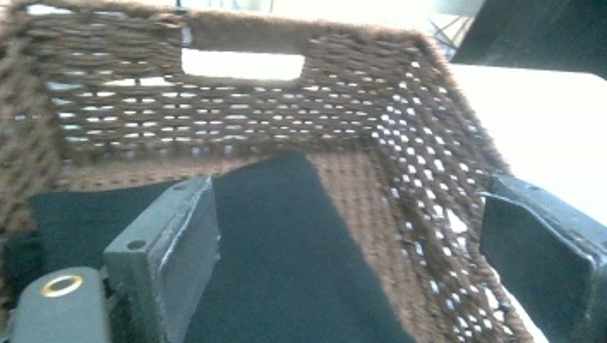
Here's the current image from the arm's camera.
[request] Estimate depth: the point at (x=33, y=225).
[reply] around 21.0 cm
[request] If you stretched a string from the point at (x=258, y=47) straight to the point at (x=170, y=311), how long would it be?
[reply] around 20.8 cm
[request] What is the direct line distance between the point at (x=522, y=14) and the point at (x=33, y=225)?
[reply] around 162.3 cm
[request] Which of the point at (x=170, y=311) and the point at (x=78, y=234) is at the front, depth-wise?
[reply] the point at (x=170, y=311)
